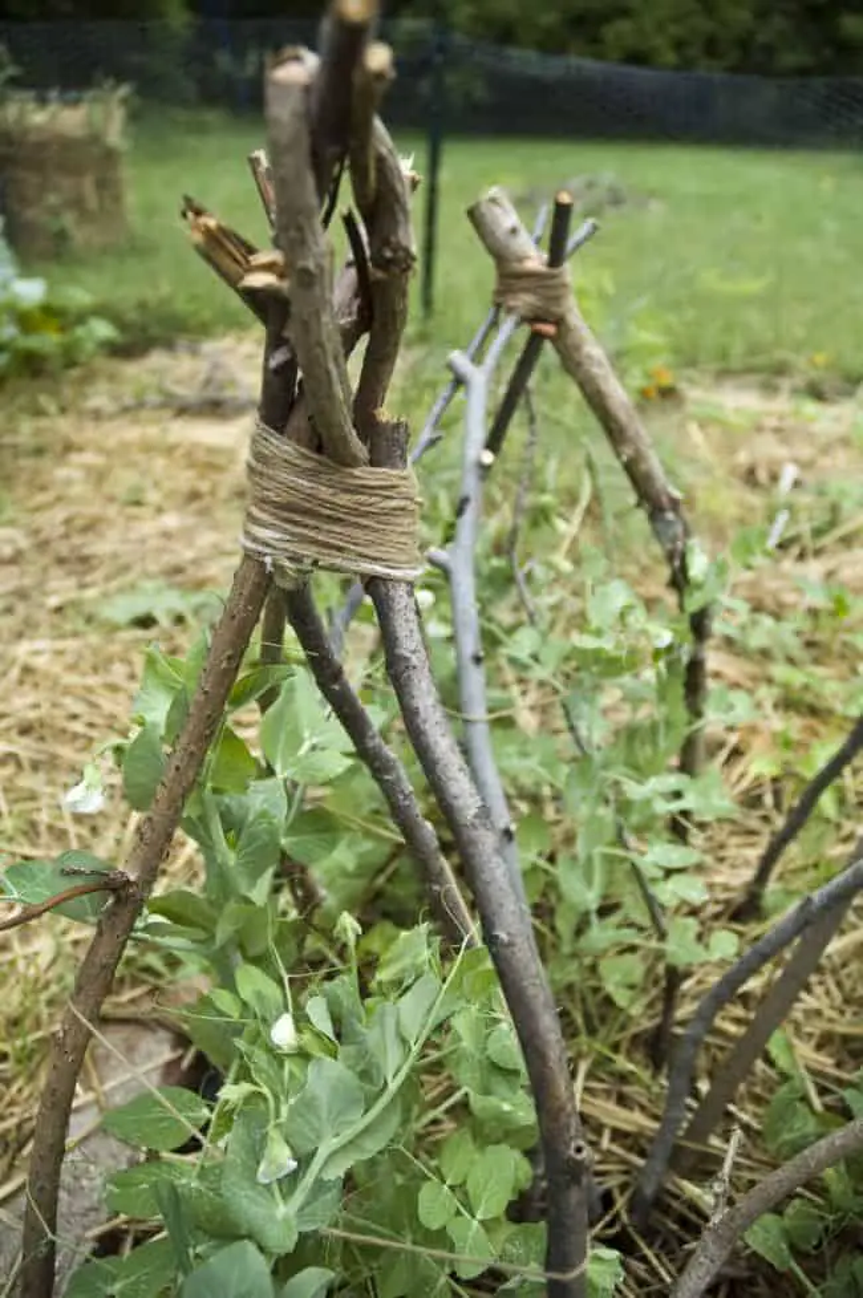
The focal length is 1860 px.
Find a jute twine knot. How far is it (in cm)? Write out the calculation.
Position in the image: (328, 514)
Edges: (250, 486), (418, 547)
Size in pixels = √((418 - 250)² + (547 - 486)²) = 179 px
True size ≈ 9.4 cm
Depth = focal length · true size / size in pixels = 1860 · 9.4 / 179 = 97.7 cm
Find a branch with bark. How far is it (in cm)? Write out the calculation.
Position in the image: (446, 747)
Edges: (295, 134), (574, 1297)
Size in pixels = √((574 - 295)² + (1297 - 134)²) = 1196 px
True size ≈ 61.3 cm
Depth = focal length · true size / size in pixels = 1860 · 61.3 / 1196 = 95.3 cm
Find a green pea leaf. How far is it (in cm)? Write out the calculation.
Position in the image: (158, 1119)
Edges: (105, 1128), (209, 1108)
Size in pixels = √((209 - 105)² + (1128 - 1108)²) = 106 px
True size ≈ 5.8 cm
Depth = focal length · true size / size in pixels = 1860 · 5.8 / 106 = 101.8 cm
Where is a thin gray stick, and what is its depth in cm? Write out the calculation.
Position in the image: (469, 605)
Edges: (461, 355), (525, 904)
Size in pixels = √((525 - 461)² + (904 - 355)²) = 553 px
True size ≈ 38.1 cm
Depth = focal length · true size / size in pixels = 1860 · 38.1 / 553 = 128.1 cm
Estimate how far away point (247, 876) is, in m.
1.079
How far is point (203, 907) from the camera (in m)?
1.096
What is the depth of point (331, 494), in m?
0.969
